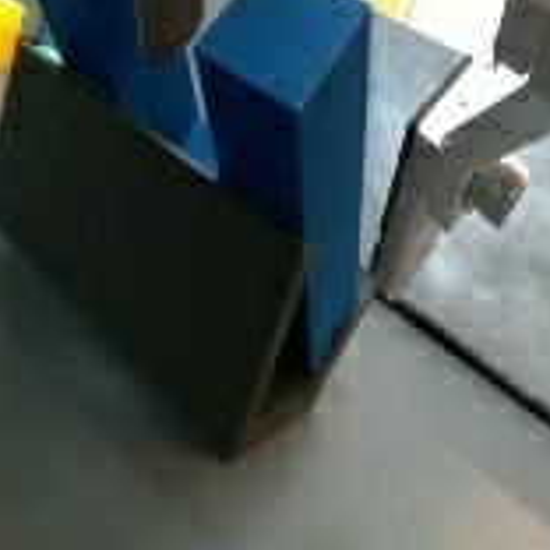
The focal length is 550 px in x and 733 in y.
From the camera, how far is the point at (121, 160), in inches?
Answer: That's 6.4 inches.
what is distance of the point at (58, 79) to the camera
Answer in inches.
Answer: It's about 6.8 inches away.
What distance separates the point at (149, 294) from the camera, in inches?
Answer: 6.3 inches or so.
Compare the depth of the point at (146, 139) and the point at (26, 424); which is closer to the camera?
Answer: The nearer one is the point at (26, 424).
